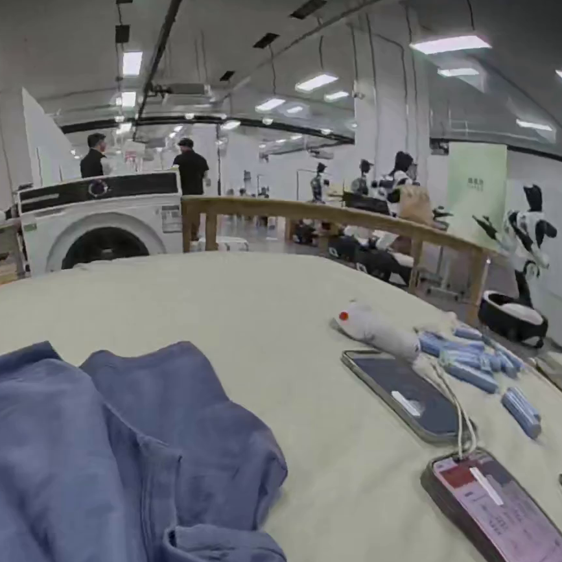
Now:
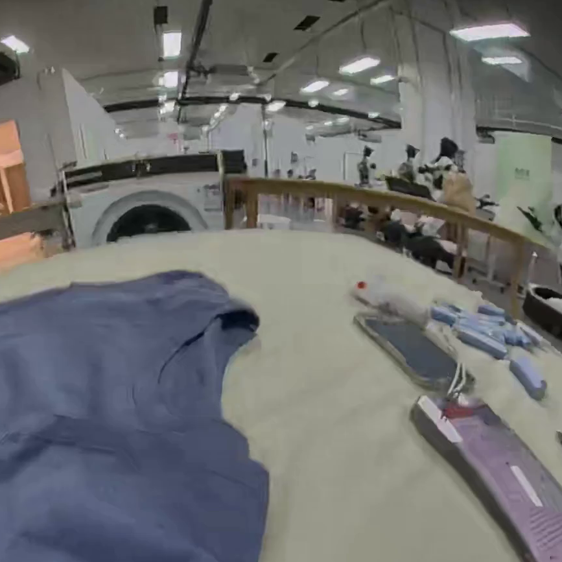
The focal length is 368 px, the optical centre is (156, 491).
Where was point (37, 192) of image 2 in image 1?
out of view
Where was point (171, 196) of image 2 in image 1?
[129, 218]
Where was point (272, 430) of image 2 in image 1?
[282, 517]
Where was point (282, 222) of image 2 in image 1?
[238, 243]
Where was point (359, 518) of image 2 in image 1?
out of view
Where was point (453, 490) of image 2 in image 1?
out of view
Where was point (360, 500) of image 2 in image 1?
out of view
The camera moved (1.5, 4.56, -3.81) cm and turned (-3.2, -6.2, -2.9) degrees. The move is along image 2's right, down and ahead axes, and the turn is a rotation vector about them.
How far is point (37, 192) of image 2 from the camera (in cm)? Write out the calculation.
In image 1: out of view, so can't triangulate
Depth by eye ≈ 440.8 cm
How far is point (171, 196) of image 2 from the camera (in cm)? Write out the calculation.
In image 1: (129, 218)
Lens distortion: too large to triangulate
Depth by eye ≈ 108.1 cm
